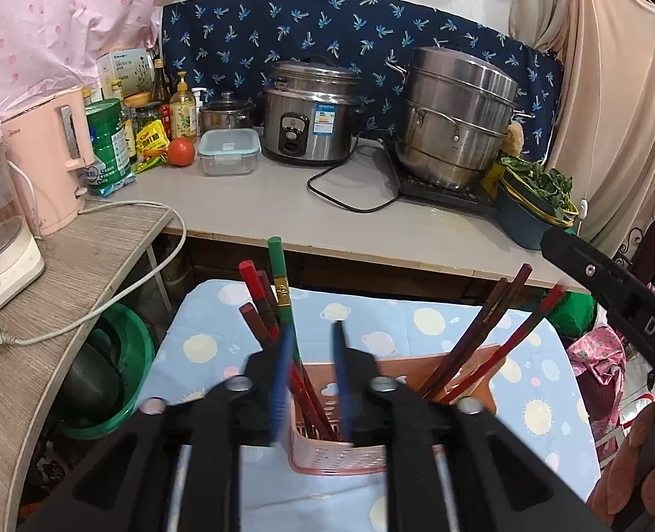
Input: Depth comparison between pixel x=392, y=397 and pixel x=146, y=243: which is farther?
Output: pixel x=146, y=243
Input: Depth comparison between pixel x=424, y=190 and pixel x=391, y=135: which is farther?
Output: pixel x=391, y=135
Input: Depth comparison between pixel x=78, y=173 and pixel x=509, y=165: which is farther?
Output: pixel x=509, y=165
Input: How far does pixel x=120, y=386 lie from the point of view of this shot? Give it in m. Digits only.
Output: 0.463
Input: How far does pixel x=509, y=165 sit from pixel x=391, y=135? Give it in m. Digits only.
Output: 0.480
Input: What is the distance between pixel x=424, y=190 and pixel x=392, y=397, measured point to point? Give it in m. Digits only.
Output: 0.621
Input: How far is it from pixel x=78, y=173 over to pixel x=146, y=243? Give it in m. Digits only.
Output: 0.248
